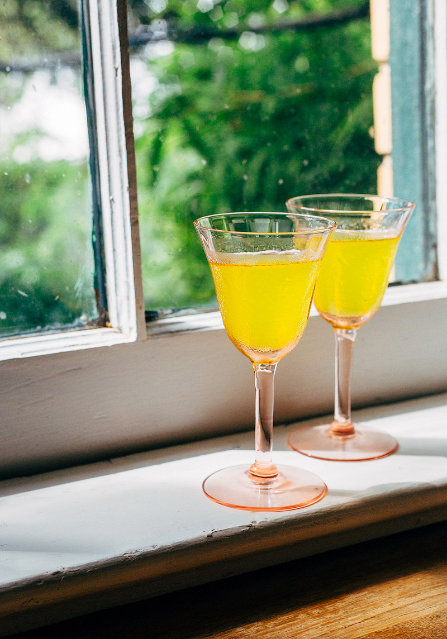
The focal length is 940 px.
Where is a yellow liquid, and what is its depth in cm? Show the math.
Location: (265, 300)
Edge pixels: (257, 362), (271, 252)
Apparent span = sqrt((271 - 257)^2 + (362 - 252)^2) = 111 px
Real span ≈ 5.7 cm
Distance = focal length * real span / apparent span = 940 * 5.7 / 111 = 48.3 cm
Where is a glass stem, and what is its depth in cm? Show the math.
Location: (264, 422)
Edge pixels: (264, 478), (265, 363)
Apparent span = sqrt((265 - 264)^2 + (478 - 363)^2) = 115 px
Real span ≈ 6.2 cm
Distance = focal length * real span / apparent span = 940 * 6.2 / 115 = 50.7 cm
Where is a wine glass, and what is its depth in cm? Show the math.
Location: (264, 335)
Edge pixels: (264, 213), (264, 509)
Apparent span = 509 - 213 = 296 px
Real span ≈ 15.5 cm
Distance = focal length * real span / apparent span = 940 * 15.5 / 296 = 49.2 cm
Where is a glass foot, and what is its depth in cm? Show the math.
Location: (264, 490)
Edge pixels: (203, 487), (326, 490)
Apparent span = sqrt((326 - 203)^2 + (490 - 487)^2) = 123 px
Real span ≈ 6.7 cm
Distance = focal length * real span / apparent span = 940 * 6.7 / 123 = 51.2 cm
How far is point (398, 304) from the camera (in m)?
0.64
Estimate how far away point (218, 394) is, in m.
0.59
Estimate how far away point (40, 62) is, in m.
0.54
